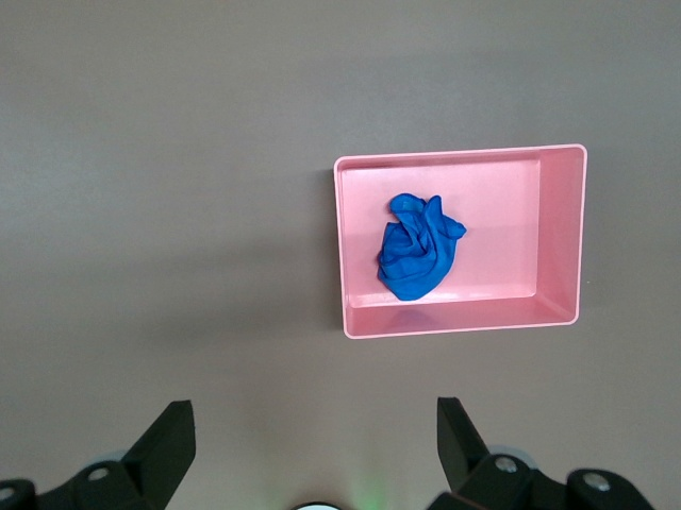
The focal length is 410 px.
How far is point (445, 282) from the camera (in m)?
0.65
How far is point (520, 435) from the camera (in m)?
0.69
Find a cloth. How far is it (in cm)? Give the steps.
Pixel: (419, 244)
Opposite edges: (410, 299), (431, 198)
Span in pixels = sqrt((431 - 410)**2 + (299 - 198)**2) = 103 px
Actual span ~ 15.7 cm
Distance from the camera = focal length * actual span / span in pixels = 410 * 15.7 / 103 = 62.5 cm
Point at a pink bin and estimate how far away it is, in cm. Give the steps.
Pixel: (516, 199)
Opposite edges: (340, 247), (581, 235)
Span in pixels = sqrt((581 - 340)**2 + (247 - 235)**2) = 241 px
Actual span ~ 33.7 cm
Distance from the camera = focal length * actual span / span in pixels = 410 * 33.7 / 241 = 57.3 cm
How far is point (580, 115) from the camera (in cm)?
59.1
